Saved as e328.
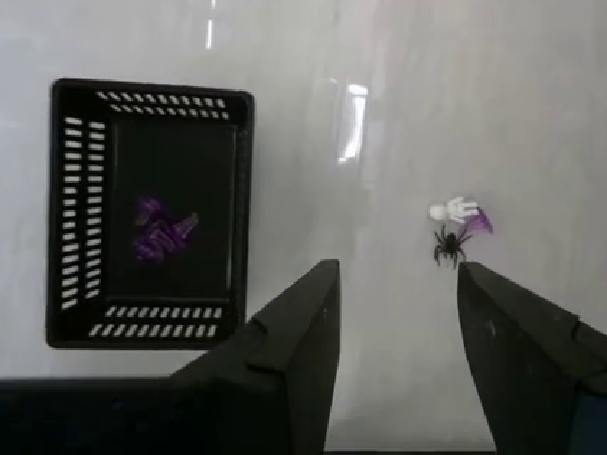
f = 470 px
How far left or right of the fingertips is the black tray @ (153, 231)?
Left by 15.1 cm.
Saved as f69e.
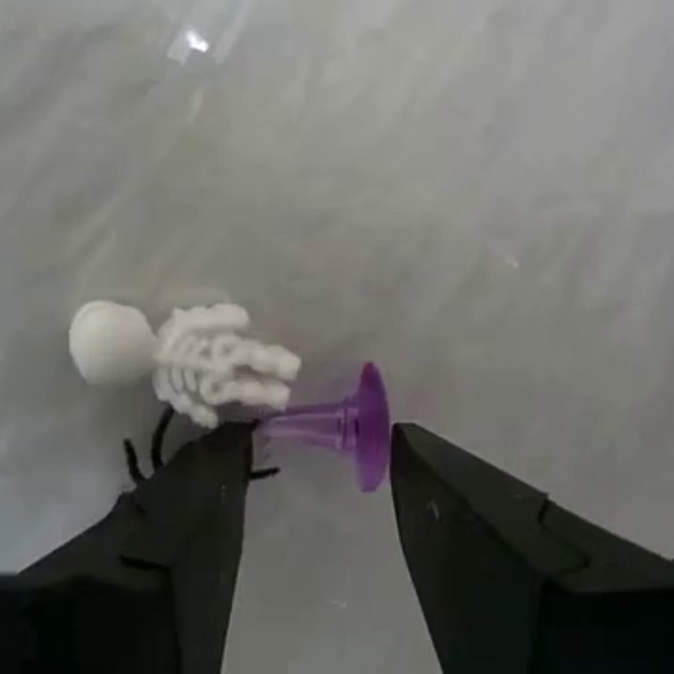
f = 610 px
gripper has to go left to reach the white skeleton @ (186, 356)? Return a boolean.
True
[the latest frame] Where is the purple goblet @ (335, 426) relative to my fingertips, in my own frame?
Right by 0.3 cm, up by 0.6 cm and back by 0.2 cm.
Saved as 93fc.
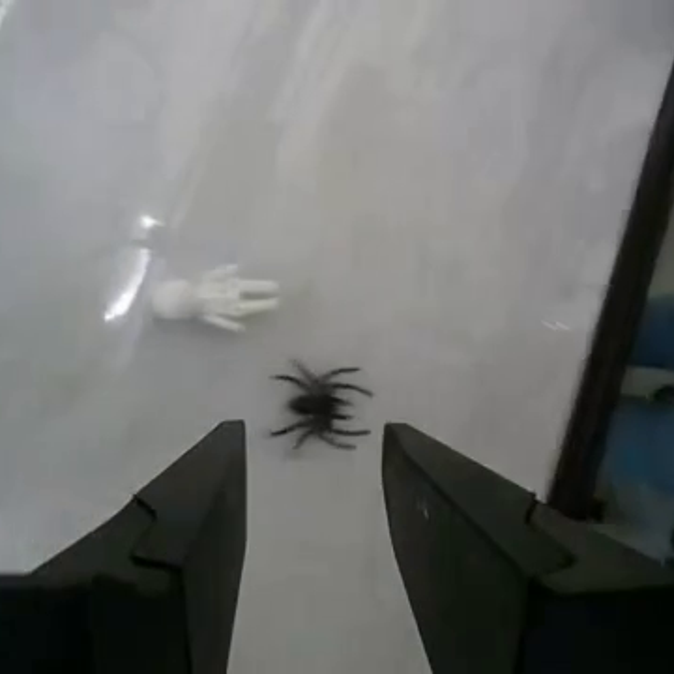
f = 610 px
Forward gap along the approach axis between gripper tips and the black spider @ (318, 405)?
7.7 cm.
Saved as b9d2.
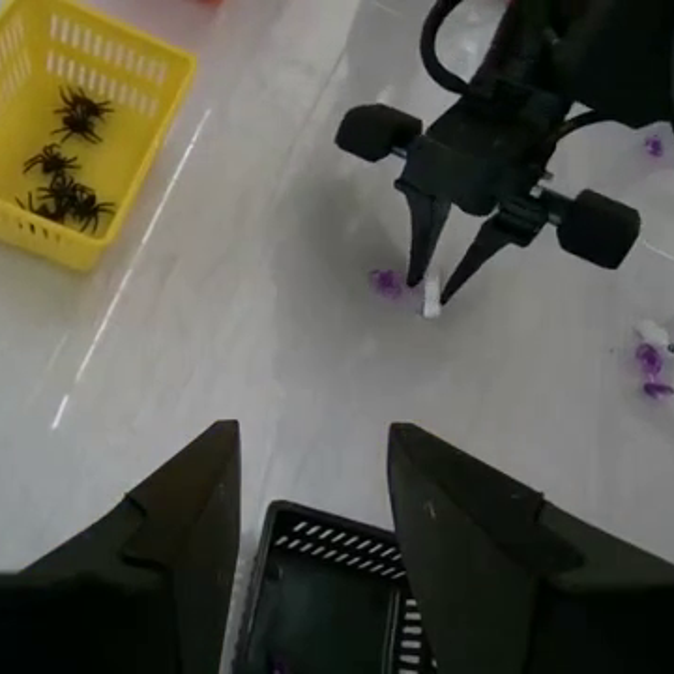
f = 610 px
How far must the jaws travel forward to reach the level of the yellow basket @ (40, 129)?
30.3 cm.
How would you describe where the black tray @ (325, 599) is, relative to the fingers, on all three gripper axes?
Right by 2.3 cm, down by 18.2 cm and forward by 15.8 cm.
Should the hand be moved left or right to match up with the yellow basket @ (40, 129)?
Left.
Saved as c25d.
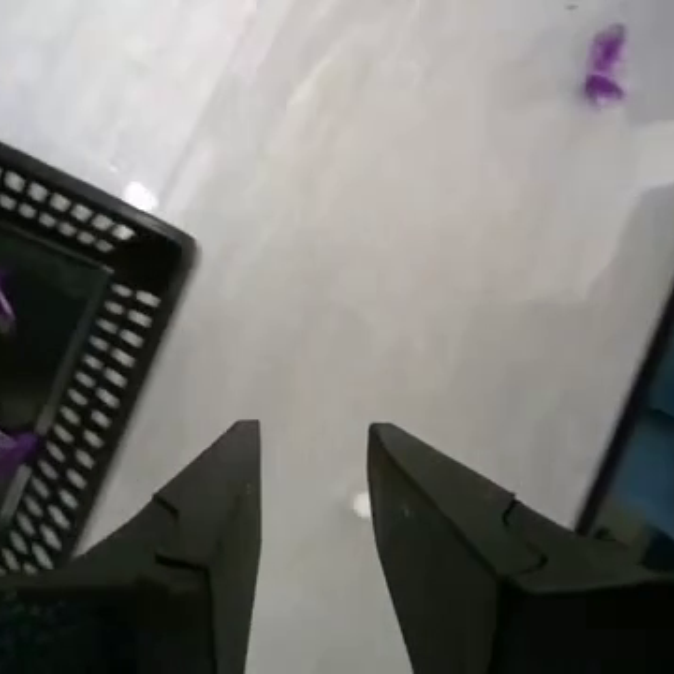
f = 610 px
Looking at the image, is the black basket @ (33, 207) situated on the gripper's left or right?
Left.
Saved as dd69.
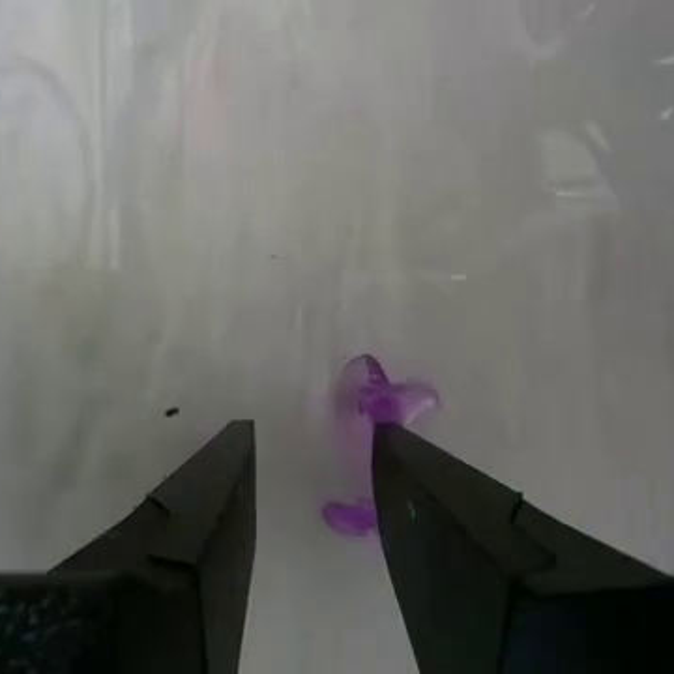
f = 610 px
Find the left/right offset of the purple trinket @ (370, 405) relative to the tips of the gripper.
Right by 1.2 cm.
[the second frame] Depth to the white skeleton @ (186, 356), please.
9.0 cm.
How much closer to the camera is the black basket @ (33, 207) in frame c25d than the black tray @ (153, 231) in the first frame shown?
12.5 cm.
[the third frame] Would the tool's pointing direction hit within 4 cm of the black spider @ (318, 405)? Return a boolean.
True
